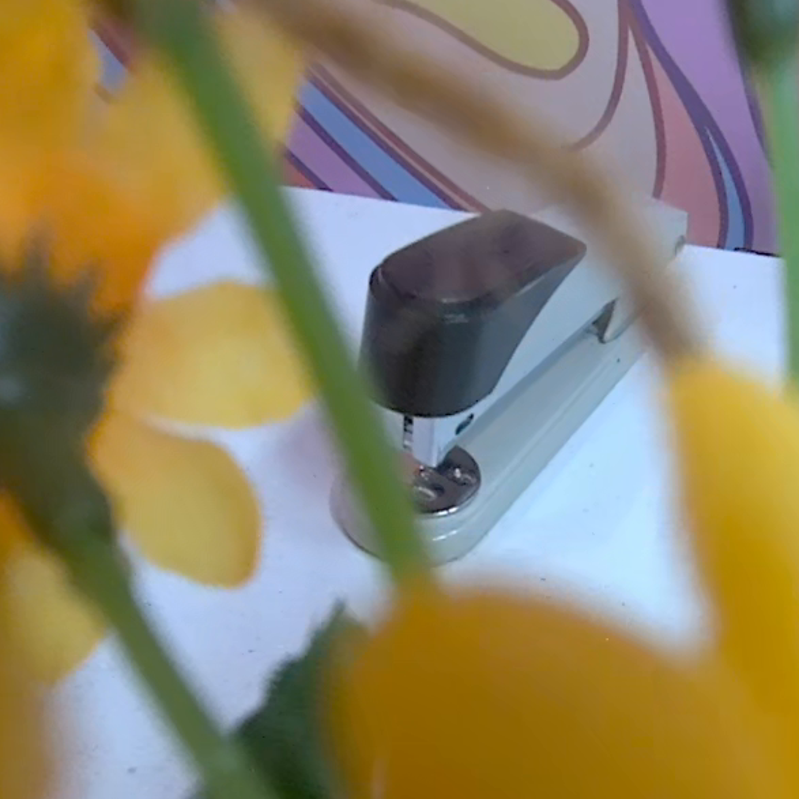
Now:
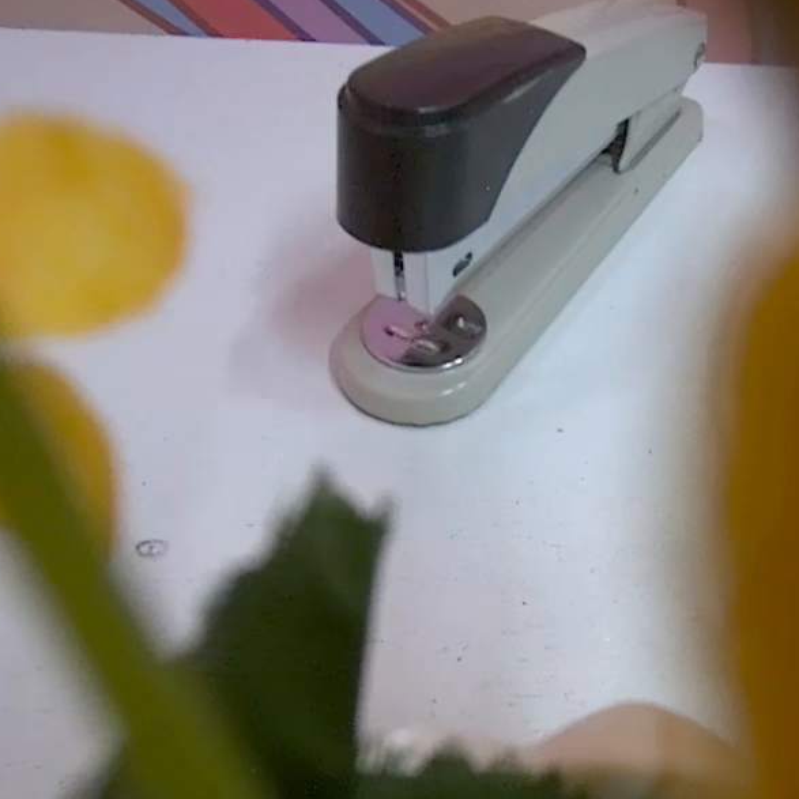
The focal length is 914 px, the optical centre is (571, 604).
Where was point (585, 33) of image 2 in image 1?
[580, 229]
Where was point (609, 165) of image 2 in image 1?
[595, 335]
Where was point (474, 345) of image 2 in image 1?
[468, 494]
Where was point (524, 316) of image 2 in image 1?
[512, 472]
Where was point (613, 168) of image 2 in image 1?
[598, 338]
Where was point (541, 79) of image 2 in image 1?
[544, 277]
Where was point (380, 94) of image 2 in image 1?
[409, 284]
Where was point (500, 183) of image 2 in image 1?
[504, 363]
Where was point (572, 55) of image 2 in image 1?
[570, 255]
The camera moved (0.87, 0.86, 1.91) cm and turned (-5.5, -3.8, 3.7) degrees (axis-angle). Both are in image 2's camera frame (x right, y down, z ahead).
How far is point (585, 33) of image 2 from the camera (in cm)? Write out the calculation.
In image 1: (580, 229)
Lens distortion: small, but non-square pixels can throw off triangulation
Depth by eye ≈ 20.8 cm
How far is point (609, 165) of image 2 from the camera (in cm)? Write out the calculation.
In image 1: (595, 335)
Lens distortion: small, but non-square pixels can throw off triangulation
Depth by eye ≈ 24.9 cm
